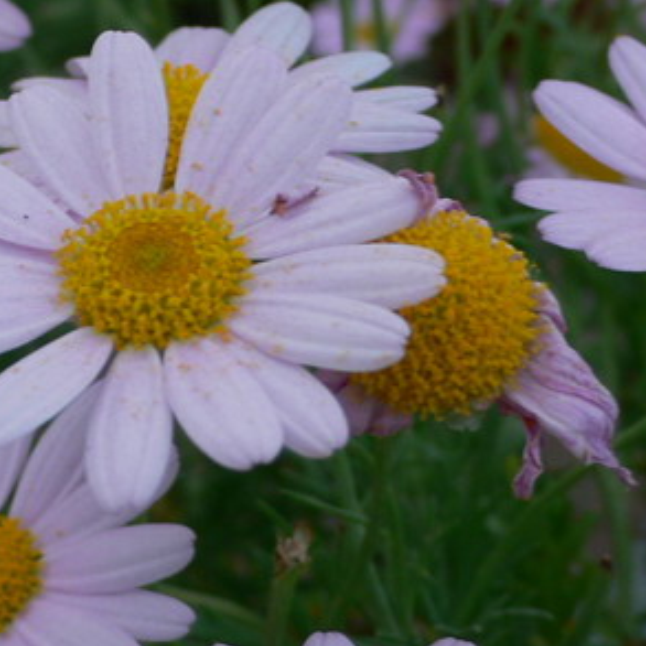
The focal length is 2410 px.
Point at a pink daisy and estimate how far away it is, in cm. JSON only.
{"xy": [157, 265], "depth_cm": 20.9}
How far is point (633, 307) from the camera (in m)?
0.34
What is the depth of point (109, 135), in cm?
21.7
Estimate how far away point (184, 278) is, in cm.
20.8
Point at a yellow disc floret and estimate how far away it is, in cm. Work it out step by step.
Pixel: (461, 323)
Opposite edges: (431, 417), (492, 230)
Size in the image = sqrt((492 - 431)**2 + (417 - 230)**2) = 197 px
Real size ~ 1.7 cm
Depth = focal length * real size / size in the image = 2410 * 1.7 / 197 = 20.8 cm
